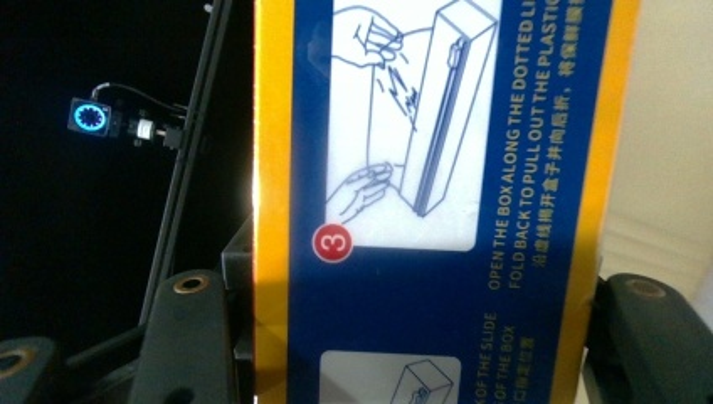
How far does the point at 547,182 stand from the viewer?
6.4 centimetres

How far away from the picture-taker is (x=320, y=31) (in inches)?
2.45

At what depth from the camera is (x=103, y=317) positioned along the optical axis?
89.3 cm

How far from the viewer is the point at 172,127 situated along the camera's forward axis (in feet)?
2.84

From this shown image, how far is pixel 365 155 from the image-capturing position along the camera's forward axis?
65 mm

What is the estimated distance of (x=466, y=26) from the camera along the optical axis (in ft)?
0.20

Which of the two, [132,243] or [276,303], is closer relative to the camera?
[276,303]

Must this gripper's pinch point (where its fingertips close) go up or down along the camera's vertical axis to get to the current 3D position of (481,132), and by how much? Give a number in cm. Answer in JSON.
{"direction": "up", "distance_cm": 1.9}

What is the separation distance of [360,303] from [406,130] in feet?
0.11

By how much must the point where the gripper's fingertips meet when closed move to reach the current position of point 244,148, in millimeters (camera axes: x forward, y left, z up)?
(816, 291, 140)

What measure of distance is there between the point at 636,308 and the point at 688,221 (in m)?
0.21

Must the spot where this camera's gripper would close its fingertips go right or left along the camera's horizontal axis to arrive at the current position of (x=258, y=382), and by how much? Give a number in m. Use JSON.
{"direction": "left", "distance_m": 0.029}

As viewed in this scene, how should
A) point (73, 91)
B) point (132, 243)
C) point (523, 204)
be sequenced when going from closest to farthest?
1. point (523, 204)
2. point (73, 91)
3. point (132, 243)

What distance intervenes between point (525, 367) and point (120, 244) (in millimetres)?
1009

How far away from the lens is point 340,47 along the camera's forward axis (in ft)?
0.20

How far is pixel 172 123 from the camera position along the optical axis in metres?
0.87

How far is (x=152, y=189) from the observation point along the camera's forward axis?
88.1cm

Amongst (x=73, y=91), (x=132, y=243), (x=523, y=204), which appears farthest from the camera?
(x=132, y=243)

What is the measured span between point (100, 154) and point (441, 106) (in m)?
0.98

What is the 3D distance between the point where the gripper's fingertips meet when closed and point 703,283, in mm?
222

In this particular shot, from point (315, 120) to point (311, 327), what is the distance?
40 millimetres

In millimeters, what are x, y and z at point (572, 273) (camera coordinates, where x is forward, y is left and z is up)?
(67, -40, -13)

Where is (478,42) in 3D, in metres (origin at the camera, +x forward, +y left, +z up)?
(0.061, -0.020, 0.026)

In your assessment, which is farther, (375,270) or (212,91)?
(212,91)

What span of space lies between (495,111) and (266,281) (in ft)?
0.17

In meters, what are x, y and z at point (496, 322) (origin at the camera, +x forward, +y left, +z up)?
(0.069, -0.027, -0.023)
